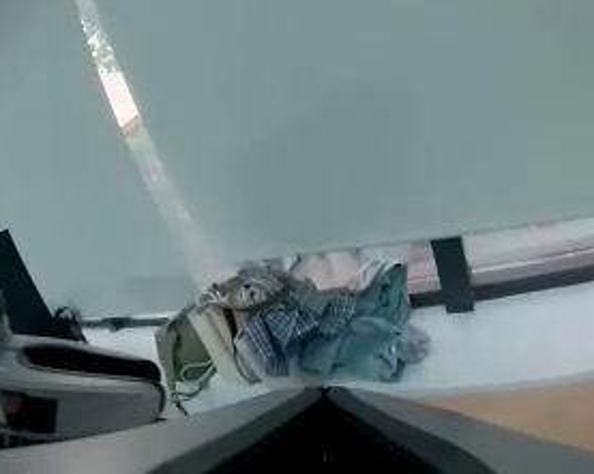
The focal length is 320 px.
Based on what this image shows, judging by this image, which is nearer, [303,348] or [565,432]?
[565,432]

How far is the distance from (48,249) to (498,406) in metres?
1.996

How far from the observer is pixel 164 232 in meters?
1.092

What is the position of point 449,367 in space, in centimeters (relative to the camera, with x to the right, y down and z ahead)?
(33.3, 29.3, 64.5)

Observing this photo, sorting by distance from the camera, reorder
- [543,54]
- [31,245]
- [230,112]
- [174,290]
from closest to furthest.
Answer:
[543,54] → [230,112] → [174,290] → [31,245]

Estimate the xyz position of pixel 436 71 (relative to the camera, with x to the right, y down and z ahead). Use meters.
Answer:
(0.270, -0.327, 0.561)

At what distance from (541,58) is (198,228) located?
1020 mm

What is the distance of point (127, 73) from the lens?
2.978ft

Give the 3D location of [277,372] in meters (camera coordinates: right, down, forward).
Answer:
(-0.044, 0.292, 0.673)

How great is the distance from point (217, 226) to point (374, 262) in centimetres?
49.1

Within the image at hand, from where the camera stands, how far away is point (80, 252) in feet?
4.517

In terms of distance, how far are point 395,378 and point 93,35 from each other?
4.406 feet

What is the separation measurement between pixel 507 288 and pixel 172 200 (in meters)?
1.064

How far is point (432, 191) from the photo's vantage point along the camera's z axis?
67.1 centimetres

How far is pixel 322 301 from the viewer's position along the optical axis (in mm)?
722

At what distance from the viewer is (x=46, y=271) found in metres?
1.652

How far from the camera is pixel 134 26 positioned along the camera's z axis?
0.821m

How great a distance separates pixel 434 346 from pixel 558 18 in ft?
2.462

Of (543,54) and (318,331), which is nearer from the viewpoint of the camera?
(543,54)

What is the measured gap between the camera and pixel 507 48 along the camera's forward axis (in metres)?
0.481

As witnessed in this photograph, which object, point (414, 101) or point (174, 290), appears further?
point (174, 290)

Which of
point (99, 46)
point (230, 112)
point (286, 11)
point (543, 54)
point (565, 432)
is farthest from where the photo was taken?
point (99, 46)

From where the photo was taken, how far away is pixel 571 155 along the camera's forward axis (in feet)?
1.636
